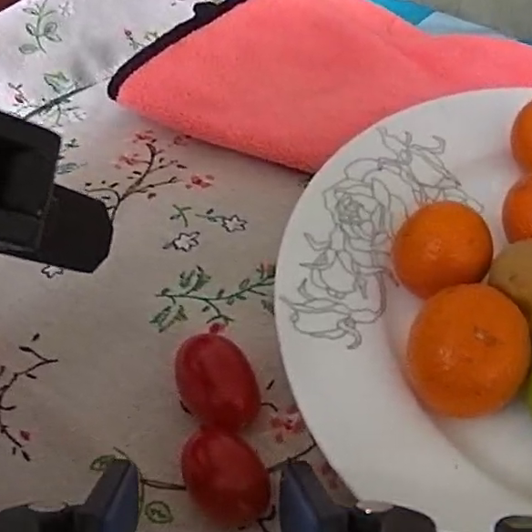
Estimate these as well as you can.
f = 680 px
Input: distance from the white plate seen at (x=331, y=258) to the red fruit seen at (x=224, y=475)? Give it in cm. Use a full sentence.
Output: Taking depth into account, the white plate seen at (x=331, y=258) and the red fruit seen at (x=224, y=475) are 7.6 cm apart.
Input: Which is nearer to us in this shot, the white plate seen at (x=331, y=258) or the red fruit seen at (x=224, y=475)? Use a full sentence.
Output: Comparing how far the white plate seen at (x=331, y=258) and the red fruit seen at (x=224, y=475) are from the camera, the nearer is the red fruit.
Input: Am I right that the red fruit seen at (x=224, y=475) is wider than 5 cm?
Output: nope
